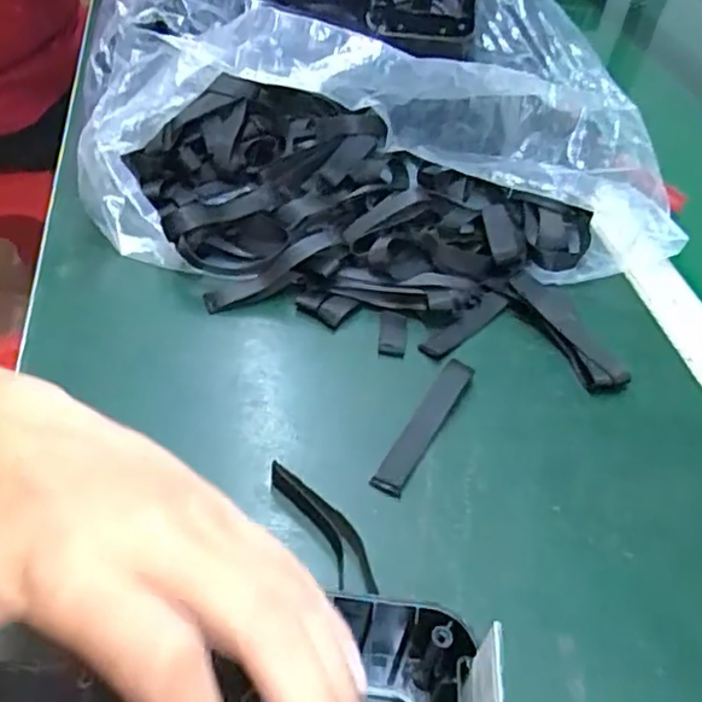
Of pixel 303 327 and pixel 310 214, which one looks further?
pixel 310 214

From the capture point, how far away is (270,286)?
1.506 ft

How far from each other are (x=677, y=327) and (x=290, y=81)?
301 mm

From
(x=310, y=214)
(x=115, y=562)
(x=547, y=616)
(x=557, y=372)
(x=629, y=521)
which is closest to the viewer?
(x=115, y=562)

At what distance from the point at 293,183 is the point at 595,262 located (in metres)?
0.226

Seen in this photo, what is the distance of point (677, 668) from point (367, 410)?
0.186 m

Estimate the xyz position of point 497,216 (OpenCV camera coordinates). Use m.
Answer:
(0.105, -0.097, 0.520)

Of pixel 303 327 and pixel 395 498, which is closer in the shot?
pixel 395 498

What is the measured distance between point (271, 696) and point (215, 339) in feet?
0.888

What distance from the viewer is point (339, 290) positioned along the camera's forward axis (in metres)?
0.465

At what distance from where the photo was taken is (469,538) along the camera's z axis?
0.358 m

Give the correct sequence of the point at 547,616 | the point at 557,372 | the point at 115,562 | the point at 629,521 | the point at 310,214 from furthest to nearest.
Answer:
the point at 310,214
the point at 557,372
the point at 629,521
the point at 547,616
the point at 115,562

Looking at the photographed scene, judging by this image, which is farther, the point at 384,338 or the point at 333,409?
the point at 384,338

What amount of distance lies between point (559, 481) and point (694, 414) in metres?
0.112

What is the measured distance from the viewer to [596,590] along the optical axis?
0.342m

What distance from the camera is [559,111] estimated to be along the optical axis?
1.905 ft

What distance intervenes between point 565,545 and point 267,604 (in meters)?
0.199

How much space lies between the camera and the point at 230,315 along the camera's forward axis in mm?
452

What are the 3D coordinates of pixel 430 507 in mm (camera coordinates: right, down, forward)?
(40, 78, 370)

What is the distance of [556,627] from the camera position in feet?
1.081

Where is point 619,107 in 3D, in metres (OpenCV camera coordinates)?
(0.224, -0.203, 0.601)

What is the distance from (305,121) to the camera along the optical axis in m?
0.618

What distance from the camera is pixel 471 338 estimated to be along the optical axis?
450 millimetres
